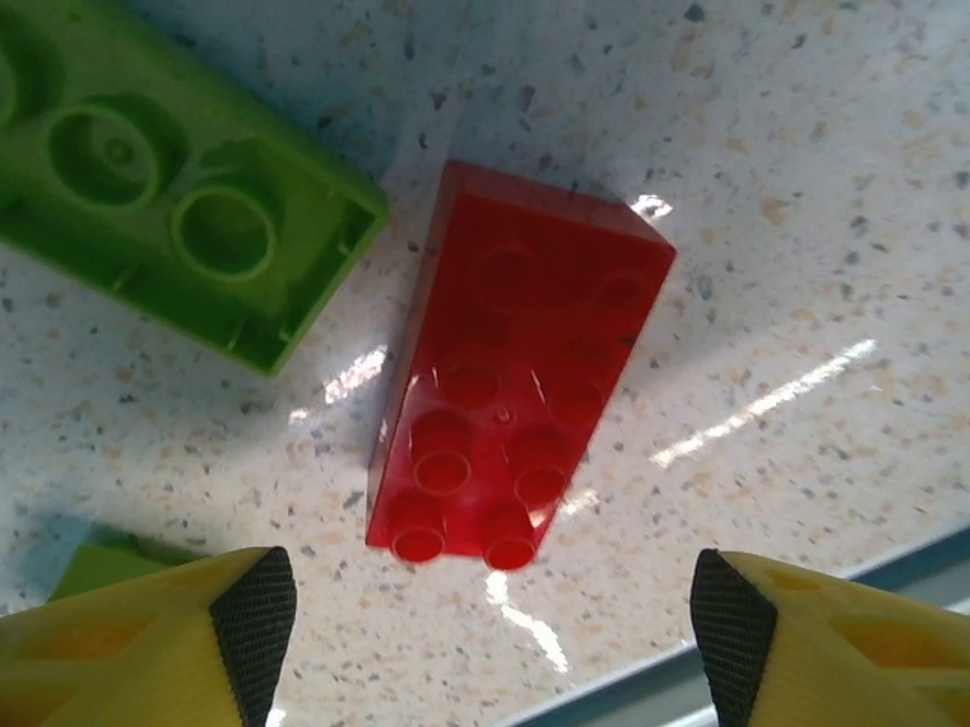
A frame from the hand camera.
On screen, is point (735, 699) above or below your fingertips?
below
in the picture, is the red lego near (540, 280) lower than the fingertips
no
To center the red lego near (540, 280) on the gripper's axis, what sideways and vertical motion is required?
right 0.006 m / up 0.047 m
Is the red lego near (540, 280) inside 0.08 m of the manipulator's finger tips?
yes
